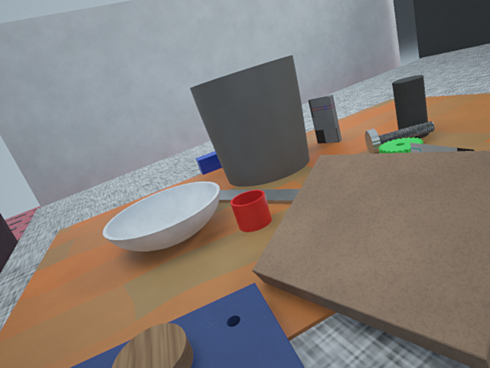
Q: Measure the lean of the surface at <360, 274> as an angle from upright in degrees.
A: 67
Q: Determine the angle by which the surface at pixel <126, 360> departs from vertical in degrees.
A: 90
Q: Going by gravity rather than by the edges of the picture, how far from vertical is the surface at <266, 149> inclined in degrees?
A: 5
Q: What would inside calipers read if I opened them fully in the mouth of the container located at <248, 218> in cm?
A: 2.8
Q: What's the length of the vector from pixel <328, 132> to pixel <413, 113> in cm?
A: 11.9
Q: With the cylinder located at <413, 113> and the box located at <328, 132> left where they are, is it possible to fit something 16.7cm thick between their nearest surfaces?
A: Nope.
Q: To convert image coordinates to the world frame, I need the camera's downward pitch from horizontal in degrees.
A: 18
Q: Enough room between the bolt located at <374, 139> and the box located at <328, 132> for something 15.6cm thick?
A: Nope.
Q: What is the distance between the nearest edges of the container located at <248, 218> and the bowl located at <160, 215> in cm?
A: 1.5
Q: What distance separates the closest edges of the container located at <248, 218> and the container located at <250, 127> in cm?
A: 7.7
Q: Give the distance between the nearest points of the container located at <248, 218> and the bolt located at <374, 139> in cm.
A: 14.4
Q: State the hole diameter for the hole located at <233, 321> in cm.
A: 0.7
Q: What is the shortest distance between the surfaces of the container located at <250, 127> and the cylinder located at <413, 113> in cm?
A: 10.4
